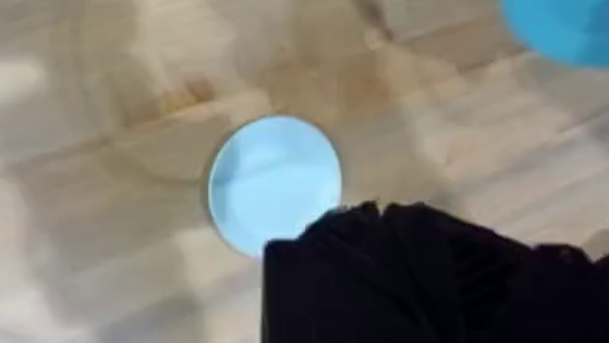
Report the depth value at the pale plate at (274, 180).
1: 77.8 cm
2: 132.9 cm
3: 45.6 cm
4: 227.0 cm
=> 3
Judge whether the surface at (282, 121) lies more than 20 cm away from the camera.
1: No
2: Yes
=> 2
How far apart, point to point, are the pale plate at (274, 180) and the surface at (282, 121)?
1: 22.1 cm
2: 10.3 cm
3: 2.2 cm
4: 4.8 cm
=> 4
